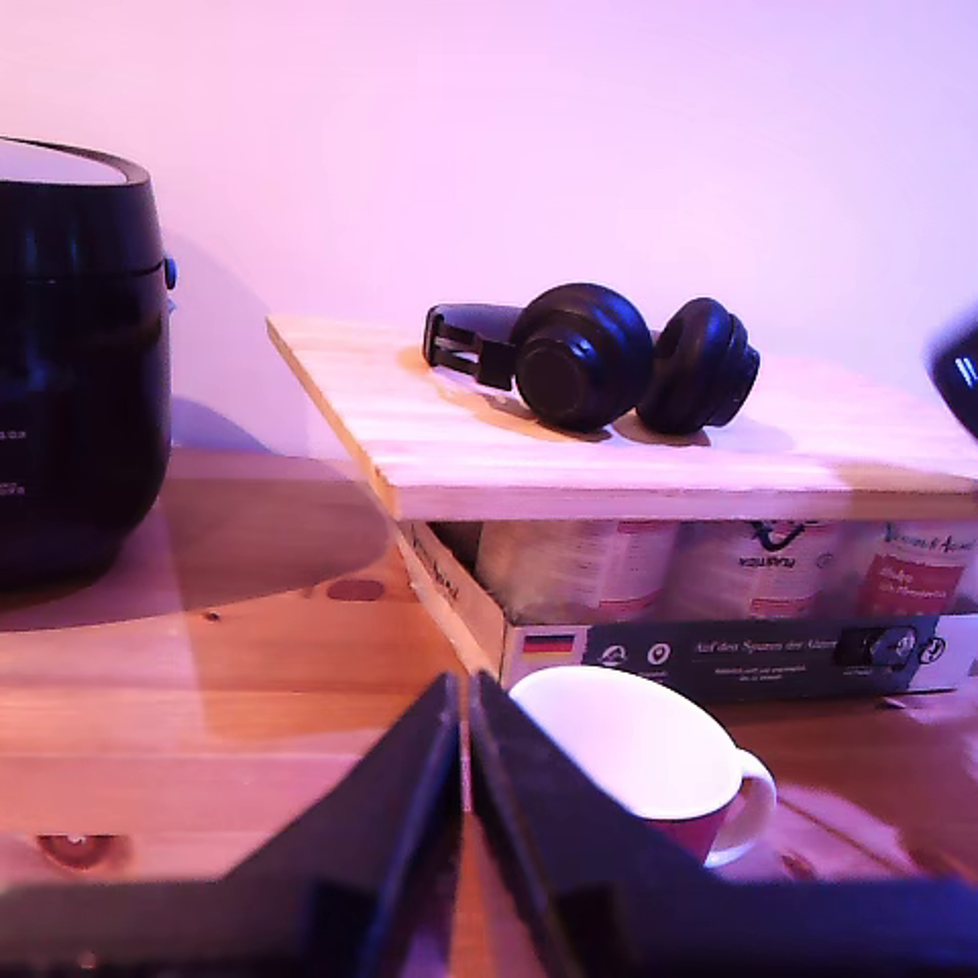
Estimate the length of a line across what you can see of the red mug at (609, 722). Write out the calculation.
Real size ≈ 8.3 cm
Edge pixels: (533, 672), (729, 803)
Apparent size = sqrt((729 - 533)^2 + (803 - 672)^2) = 236 px
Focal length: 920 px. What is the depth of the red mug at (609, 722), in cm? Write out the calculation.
Depth = focal length * real size / apparent size = 920 * 8.3 / 236 = 32.4 cm
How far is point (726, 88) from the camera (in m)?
0.692
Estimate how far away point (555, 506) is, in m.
0.402
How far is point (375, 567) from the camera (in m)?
0.607
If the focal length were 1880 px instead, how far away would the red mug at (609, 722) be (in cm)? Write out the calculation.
Depth = focal length * real size / apparent size = 1880 * 8.3 / 236 = 66.1 cm
